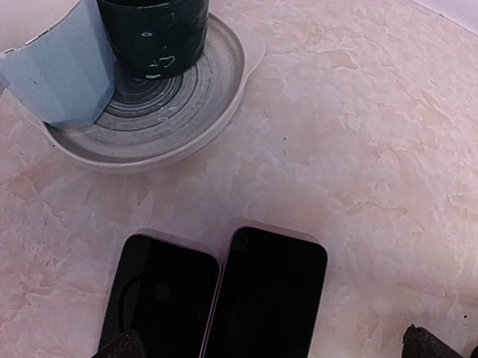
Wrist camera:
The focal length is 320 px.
A vertical line starts at the photo's centre and slides sideways. To reach a side edge without ever crossing the plate at pixel (155, 122), which way should it slide, right or left?

right

For the grey-blue cup to have a larger x coordinate than the black mug, which way must the x-axis increase across the image: left or right?

left

Between the black mug and the grey-blue cup, which has the smaller pixel column number, counting from the image's left edge: the black mug or the grey-blue cup?

the grey-blue cup

Suppose a camera move to centre the plate at pixel (155, 122) is too large. Which side of centre will the plate at pixel (155, 122) end up on, left or right?

right

